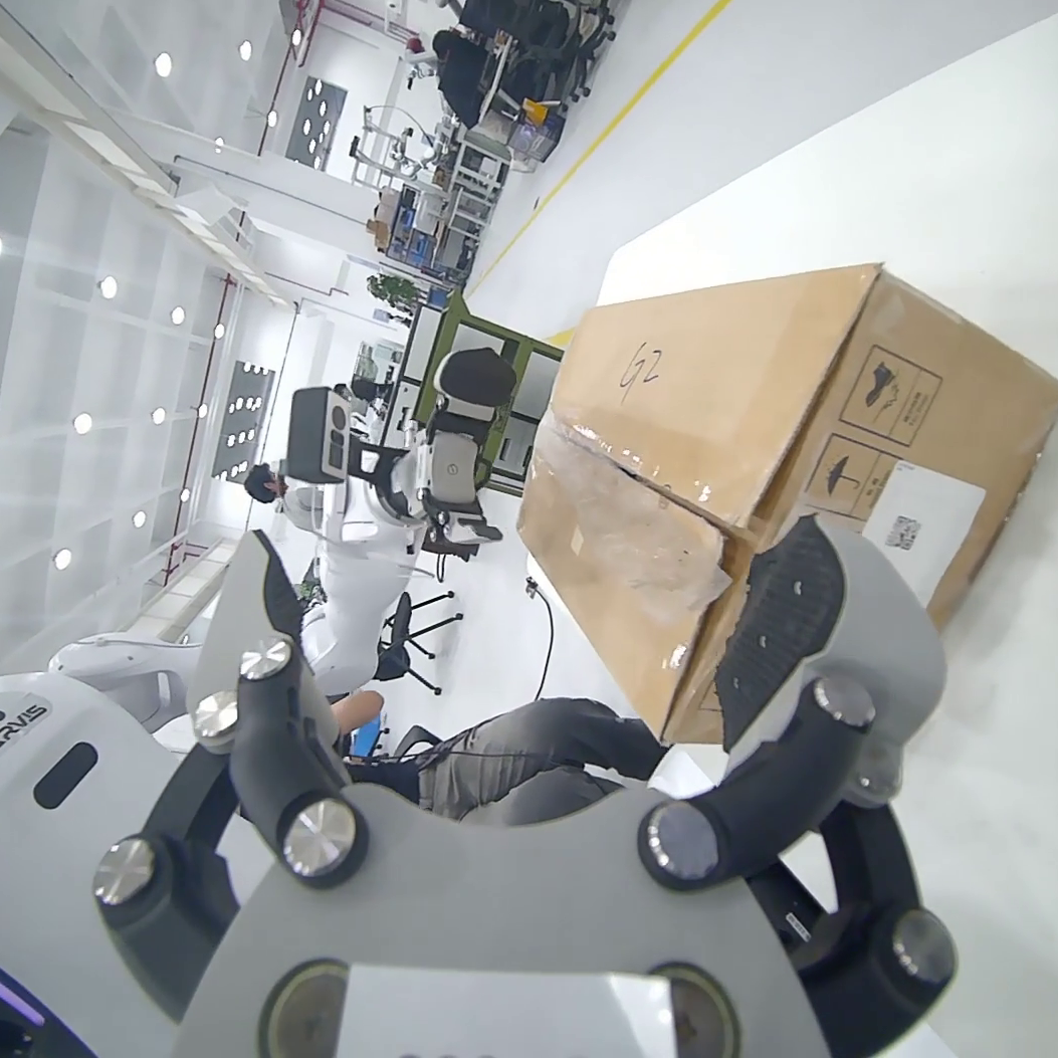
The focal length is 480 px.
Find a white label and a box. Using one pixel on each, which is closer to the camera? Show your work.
White label: at (922, 517), depth ≈ 23.5 cm
Box: at (842, 396), depth ≈ 19.9 cm
Comparison: 19.9 < 23.5
Answer: box
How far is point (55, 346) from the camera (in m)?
4.100
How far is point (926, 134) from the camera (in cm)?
34.0
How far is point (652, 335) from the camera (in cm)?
34.1
